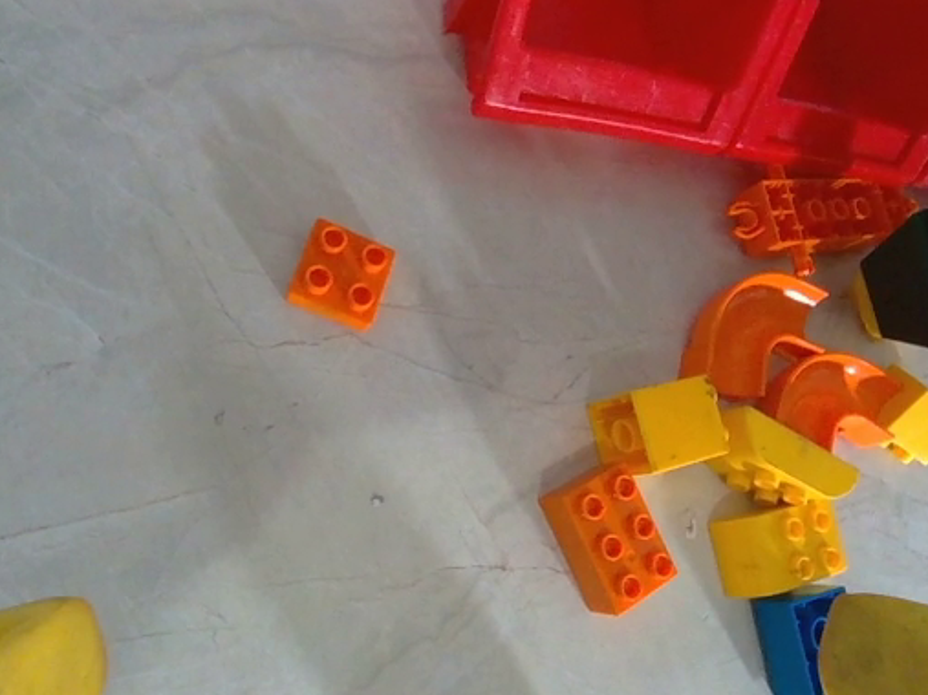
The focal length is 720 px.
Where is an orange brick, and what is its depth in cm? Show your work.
Location: (345, 269)
Edge pixels: (300, 258), (383, 291)
Size in pixels = sqrt((383 - 300)^2 + (291 - 258)^2) = 89 px
Actual size ≈ 3.1 cm
Distance from the camera = focal length * actual size / size in pixels = 720 * 3.1 / 89 = 25.1 cm
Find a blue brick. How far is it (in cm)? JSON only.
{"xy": [791, 619], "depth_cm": 28.3}
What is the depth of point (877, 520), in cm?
34.1
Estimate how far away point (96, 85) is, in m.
0.248
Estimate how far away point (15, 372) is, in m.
0.219
